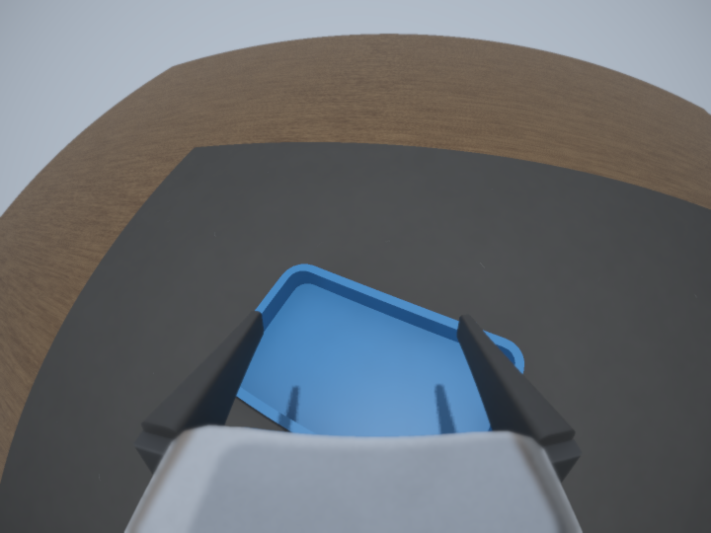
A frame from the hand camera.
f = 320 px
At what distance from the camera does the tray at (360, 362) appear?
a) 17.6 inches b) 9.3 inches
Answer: b)
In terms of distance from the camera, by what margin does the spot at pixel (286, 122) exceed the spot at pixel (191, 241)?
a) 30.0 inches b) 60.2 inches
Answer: b)
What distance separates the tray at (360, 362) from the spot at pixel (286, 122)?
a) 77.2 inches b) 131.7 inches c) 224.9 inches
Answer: a)
